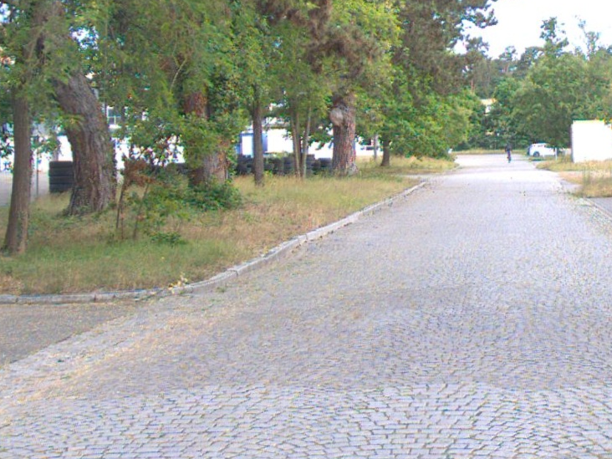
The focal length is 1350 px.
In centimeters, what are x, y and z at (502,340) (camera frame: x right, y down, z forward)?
(156, 85, 1078)

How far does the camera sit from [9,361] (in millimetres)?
11229

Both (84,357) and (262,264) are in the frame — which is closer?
(84,357)

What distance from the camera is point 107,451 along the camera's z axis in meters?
7.42

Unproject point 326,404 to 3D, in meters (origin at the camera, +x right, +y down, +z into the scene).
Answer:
(0.13, 1.01, 8.32)

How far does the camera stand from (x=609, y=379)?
8.75 metres

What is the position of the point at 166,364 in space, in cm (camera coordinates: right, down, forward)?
(-103, 97, 1051)

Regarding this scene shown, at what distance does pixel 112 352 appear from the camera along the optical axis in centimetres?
1181

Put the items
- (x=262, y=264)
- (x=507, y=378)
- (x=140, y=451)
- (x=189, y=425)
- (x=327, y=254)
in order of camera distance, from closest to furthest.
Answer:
(x=140, y=451) < (x=189, y=425) < (x=507, y=378) < (x=262, y=264) < (x=327, y=254)

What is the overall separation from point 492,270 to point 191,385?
27.3ft

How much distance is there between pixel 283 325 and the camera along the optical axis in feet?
40.9

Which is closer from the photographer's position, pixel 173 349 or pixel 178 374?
pixel 178 374

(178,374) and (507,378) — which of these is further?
(178,374)

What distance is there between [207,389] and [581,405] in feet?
8.53

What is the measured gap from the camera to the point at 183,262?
58.1 feet

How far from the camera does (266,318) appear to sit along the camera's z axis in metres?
13.2

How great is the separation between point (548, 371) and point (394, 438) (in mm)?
2210

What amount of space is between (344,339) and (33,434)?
3.66 m

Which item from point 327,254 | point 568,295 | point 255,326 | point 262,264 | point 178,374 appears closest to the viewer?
point 178,374

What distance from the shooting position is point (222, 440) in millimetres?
7478

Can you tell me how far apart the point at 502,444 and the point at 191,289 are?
371 inches

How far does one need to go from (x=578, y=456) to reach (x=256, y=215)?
1989 cm

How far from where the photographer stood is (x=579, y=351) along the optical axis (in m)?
10.00
